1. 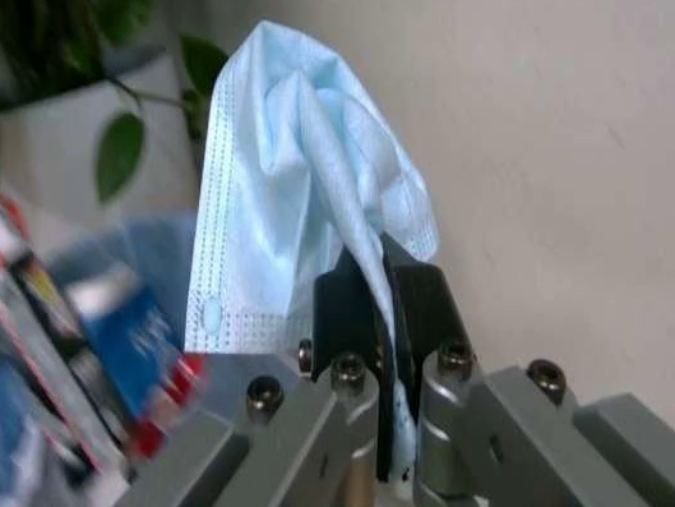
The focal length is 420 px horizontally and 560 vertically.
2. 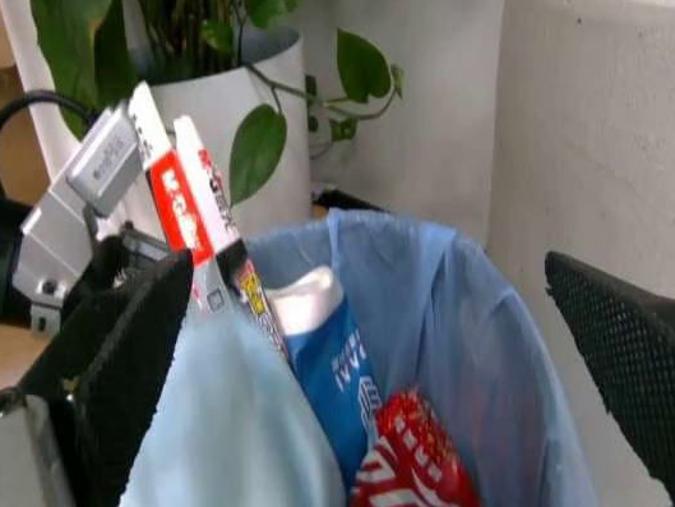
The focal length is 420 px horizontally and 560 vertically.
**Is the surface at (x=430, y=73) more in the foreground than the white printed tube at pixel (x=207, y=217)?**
No

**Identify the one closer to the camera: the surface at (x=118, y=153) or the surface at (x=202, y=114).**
The surface at (x=118, y=153)

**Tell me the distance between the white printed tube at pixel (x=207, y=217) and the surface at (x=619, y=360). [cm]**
17.8 cm

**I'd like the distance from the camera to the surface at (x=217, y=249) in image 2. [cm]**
21.0 cm

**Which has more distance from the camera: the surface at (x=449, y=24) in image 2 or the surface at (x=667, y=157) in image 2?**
The surface at (x=449, y=24) in image 2

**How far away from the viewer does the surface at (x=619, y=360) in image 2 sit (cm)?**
8.9 cm

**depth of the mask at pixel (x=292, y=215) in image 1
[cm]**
14.7 cm

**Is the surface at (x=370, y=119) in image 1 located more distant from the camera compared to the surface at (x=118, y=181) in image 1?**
No

